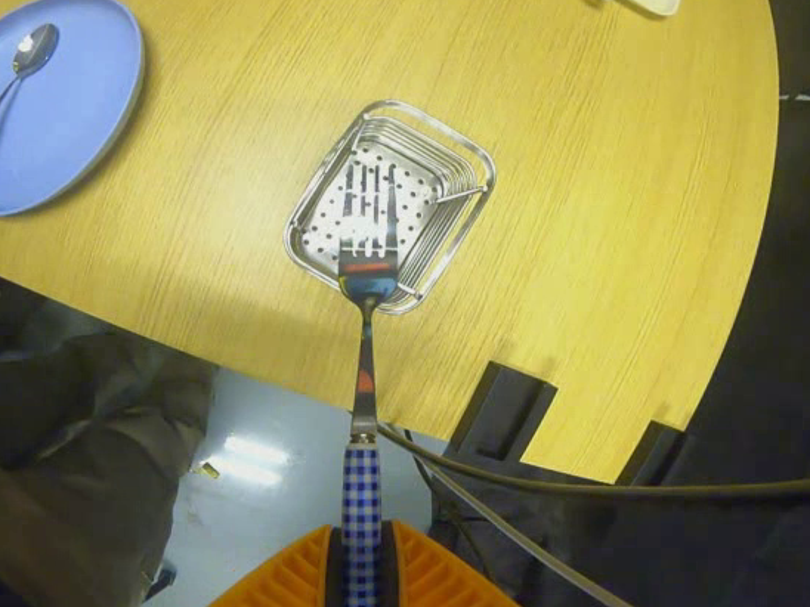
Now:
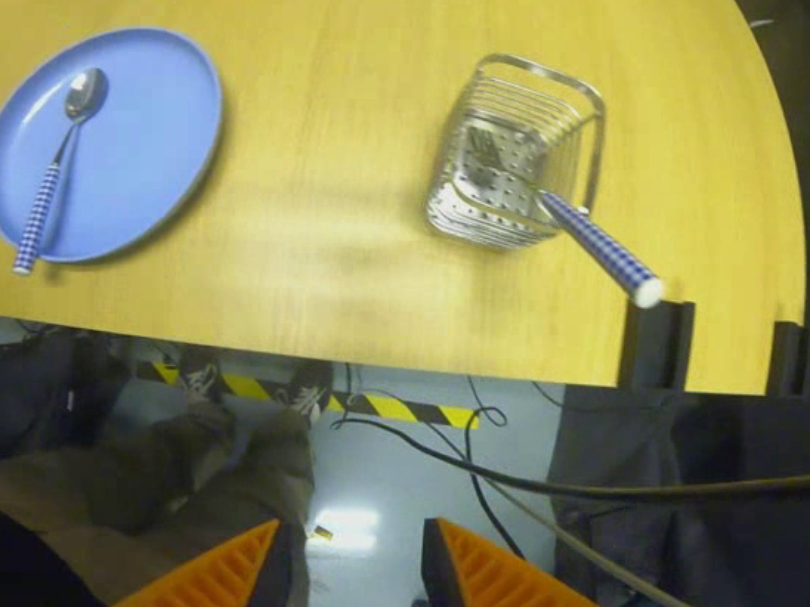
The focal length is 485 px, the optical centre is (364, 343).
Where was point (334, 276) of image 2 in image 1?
[195, 276]
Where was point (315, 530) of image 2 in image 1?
[203, 467]
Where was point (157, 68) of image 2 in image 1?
[99, 36]
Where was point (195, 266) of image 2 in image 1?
[84, 238]
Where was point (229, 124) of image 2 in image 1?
[144, 104]
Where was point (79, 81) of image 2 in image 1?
[29, 39]
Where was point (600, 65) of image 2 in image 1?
[564, 111]
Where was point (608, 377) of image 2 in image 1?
[443, 432]
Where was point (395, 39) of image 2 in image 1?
[344, 40]
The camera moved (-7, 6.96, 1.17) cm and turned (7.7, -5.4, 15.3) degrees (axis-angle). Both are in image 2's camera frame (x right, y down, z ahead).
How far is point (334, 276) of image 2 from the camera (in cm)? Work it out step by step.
Same point in image 1: (195, 276)
Lens distortion: too large to triangulate
Depth by eye ~ 31.8 cm
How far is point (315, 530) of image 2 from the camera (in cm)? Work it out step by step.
Same point in image 1: (203, 467)
Lens distortion: too large to triangulate
Depth by eye ~ 108.3 cm
